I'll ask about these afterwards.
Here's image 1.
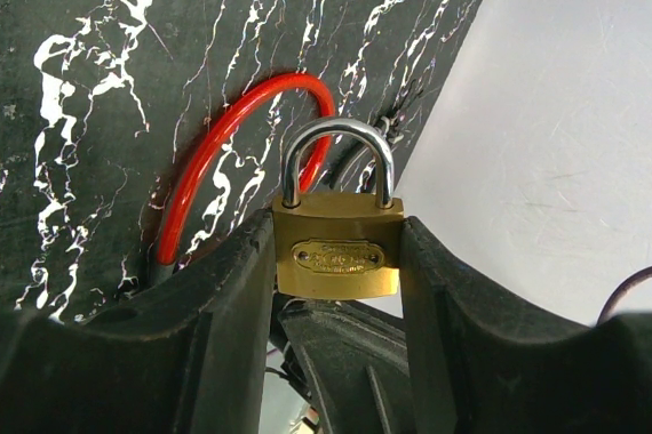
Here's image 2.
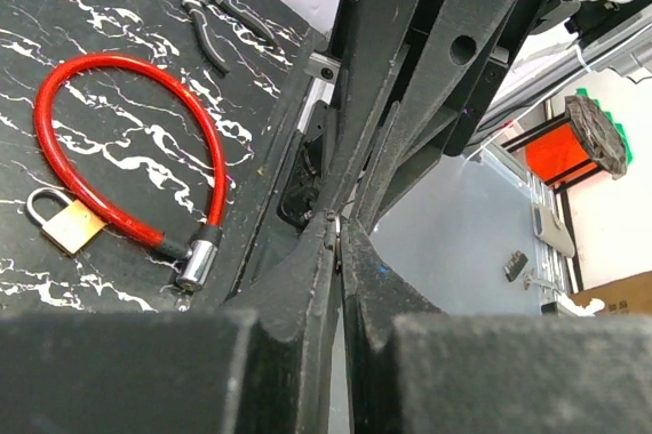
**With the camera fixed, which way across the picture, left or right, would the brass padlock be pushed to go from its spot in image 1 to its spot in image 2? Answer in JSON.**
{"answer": "left"}

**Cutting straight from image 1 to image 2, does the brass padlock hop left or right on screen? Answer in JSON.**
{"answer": "left"}

